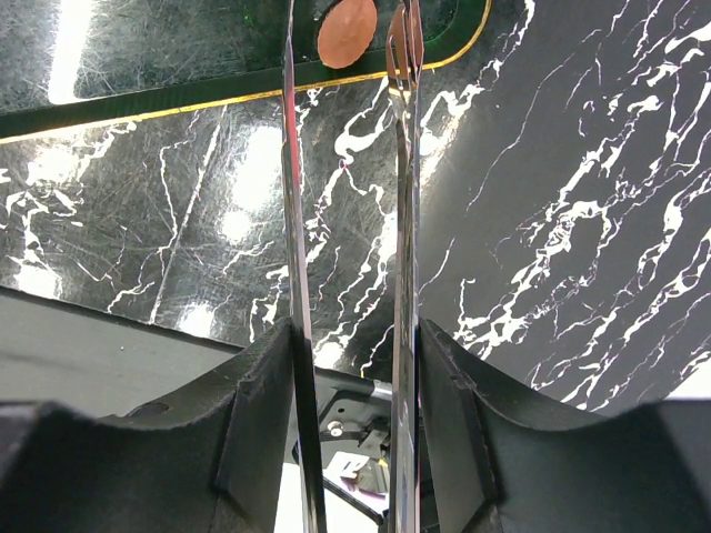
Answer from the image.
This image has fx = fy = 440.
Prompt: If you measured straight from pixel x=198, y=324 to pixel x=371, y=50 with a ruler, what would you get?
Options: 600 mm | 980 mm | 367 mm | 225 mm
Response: 225 mm

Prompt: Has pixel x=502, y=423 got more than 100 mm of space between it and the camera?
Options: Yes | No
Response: No

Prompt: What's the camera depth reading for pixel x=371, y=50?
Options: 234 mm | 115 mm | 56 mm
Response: 234 mm

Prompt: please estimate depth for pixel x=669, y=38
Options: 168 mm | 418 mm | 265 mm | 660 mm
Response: 265 mm

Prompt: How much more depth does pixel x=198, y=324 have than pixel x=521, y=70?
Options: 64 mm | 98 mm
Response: 64 mm

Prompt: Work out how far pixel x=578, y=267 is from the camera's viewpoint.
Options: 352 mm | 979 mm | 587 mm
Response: 352 mm

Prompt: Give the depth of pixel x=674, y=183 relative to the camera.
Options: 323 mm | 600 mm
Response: 323 mm

